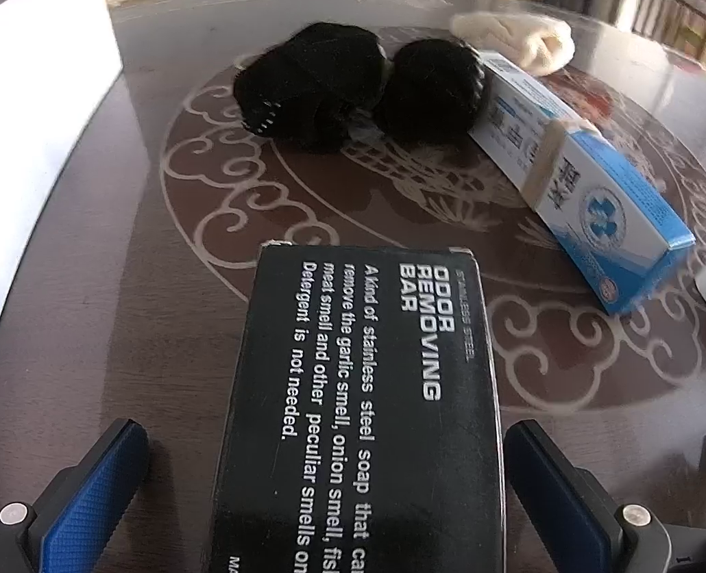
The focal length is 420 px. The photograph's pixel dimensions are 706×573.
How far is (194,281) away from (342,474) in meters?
0.087

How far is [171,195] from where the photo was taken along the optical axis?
15.7cm

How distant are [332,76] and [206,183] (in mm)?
67

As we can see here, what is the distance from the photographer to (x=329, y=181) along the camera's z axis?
0.163m

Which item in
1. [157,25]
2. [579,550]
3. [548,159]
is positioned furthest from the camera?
[157,25]

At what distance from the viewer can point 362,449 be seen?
0.240 ft

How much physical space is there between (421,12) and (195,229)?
0.972 feet

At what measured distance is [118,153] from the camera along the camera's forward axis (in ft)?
0.576

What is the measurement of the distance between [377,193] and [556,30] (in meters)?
0.167

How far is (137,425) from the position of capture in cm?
9.2

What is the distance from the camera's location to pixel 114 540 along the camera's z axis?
0.082m

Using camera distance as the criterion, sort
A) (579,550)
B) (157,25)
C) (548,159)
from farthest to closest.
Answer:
(157,25) → (548,159) → (579,550)

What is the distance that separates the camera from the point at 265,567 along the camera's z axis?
6.0 centimetres

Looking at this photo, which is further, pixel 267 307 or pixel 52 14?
pixel 52 14

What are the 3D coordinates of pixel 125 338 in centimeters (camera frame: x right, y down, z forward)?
(-7.1, 1.6, 11.8)

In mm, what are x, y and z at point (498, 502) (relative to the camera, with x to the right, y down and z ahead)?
(28, 40, 69)

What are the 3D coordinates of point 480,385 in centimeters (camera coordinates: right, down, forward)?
(2.6, 2.0, 8.1)

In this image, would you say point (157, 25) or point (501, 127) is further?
point (157, 25)

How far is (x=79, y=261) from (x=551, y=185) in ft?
0.588

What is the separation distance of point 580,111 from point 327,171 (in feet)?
0.554

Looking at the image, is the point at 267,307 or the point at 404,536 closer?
the point at 404,536

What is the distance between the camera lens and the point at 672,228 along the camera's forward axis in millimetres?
102

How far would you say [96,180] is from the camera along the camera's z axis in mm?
164
